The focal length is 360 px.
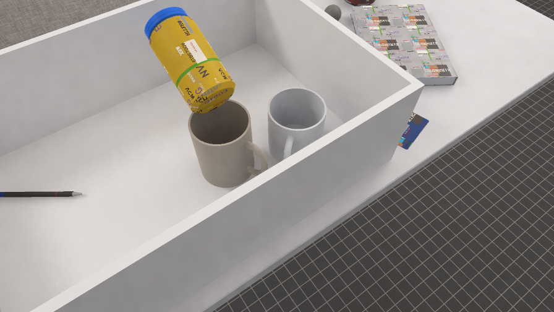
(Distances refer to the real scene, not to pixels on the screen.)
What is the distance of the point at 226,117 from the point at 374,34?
0.405m

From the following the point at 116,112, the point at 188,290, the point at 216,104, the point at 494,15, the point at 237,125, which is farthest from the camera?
the point at 494,15

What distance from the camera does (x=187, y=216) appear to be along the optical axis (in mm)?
549

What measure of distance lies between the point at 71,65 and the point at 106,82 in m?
0.066

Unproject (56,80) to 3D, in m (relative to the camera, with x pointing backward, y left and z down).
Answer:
(-0.581, 0.352, -0.121)

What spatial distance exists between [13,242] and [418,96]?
1.994ft

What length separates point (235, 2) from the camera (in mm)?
687

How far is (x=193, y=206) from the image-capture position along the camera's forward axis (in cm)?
55.9

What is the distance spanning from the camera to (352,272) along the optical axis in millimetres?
1309

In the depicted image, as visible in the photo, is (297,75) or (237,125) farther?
(297,75)

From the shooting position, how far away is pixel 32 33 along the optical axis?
936 millimetres

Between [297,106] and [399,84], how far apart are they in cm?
17.5

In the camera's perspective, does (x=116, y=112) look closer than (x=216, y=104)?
No

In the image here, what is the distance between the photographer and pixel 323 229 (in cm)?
54.2

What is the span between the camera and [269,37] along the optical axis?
0.734 metres

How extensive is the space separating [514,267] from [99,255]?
1400 mm

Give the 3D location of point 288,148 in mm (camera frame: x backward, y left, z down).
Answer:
(-527, -17, -10)

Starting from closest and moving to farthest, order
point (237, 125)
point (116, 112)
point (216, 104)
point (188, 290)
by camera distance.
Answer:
1. point (188, 290)
2. point (216, 104)
3. point (237, 125)
4. point (116, 112)

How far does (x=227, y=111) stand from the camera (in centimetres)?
55.7

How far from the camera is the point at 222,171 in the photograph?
1.772ft

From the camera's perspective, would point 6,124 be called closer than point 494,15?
Yes

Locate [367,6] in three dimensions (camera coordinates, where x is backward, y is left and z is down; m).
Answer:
(-0.837, -0.209, -0.344)

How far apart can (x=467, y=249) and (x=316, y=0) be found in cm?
106.6
